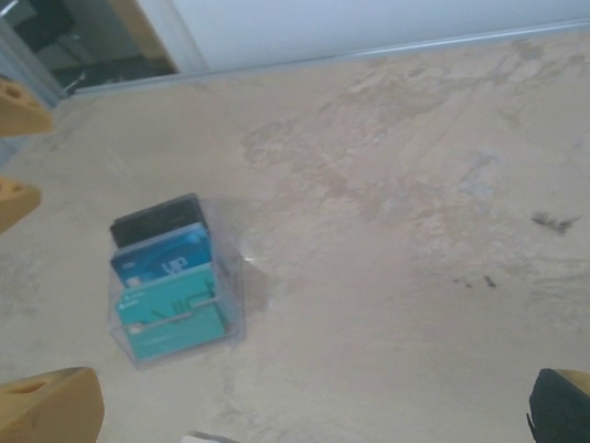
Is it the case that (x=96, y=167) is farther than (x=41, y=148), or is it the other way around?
(x=41, y=148)

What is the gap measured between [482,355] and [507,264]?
0.256 ft

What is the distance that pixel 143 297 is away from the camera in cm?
37.3

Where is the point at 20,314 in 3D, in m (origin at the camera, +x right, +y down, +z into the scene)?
(-0.305, 0.103, 0.491)

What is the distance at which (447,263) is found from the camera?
1.152 feet

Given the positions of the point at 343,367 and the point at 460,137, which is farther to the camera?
the point at 460,137

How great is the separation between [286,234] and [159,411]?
0.191m

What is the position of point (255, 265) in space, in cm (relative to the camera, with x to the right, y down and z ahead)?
(-3.8, 4.3, 42.0)

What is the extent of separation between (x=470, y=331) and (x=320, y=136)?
0.932ft

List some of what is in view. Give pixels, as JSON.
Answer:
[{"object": "clear plastic tray", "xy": [232, 285]}]

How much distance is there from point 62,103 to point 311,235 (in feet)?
2.107

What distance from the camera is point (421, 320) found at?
0.329 metres

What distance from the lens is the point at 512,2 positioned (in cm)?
55.8

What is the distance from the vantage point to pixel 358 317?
0.348m

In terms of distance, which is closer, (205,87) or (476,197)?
(476,197)

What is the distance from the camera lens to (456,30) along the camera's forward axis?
608 mm

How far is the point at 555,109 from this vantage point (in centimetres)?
41.4

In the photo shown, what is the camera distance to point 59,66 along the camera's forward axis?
10.055 feet
